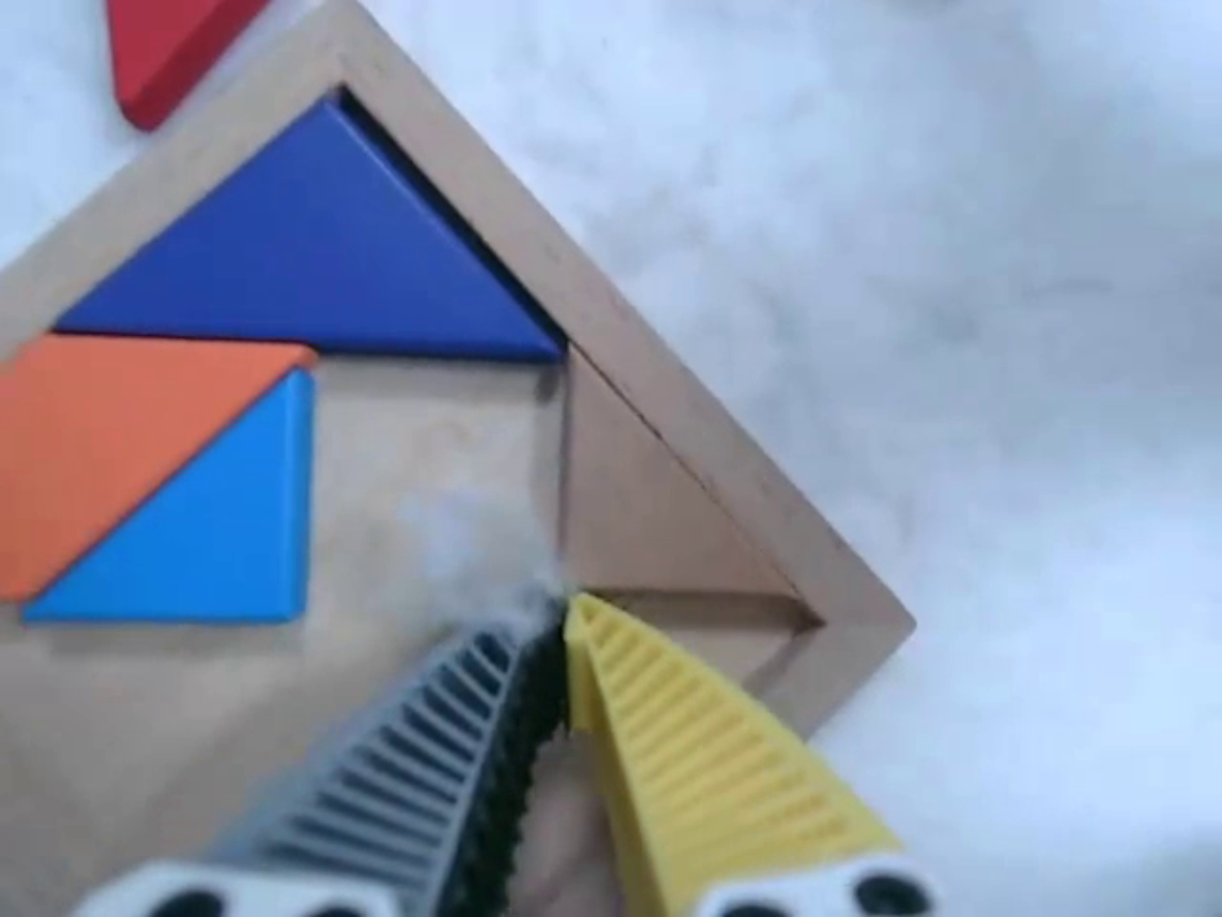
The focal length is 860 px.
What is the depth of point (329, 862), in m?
0.078
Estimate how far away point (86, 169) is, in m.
0.127
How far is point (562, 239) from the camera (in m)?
0.122
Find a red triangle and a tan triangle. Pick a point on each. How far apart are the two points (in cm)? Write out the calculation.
Red triangle: at (167, 42), depth ~ 11.9 cm
Tan triangle: at (646, 530), depth ~ 12.3 cm
Gap across the image ~ 9.4 cm
Depth gap = 12.3 - 11.9 = 0.4 cm
Straight-line distance = sqrt(gap across the image**2 + depth gap**2) = sqrt(9.4**2 + 0.4**2) = 9.4 cm
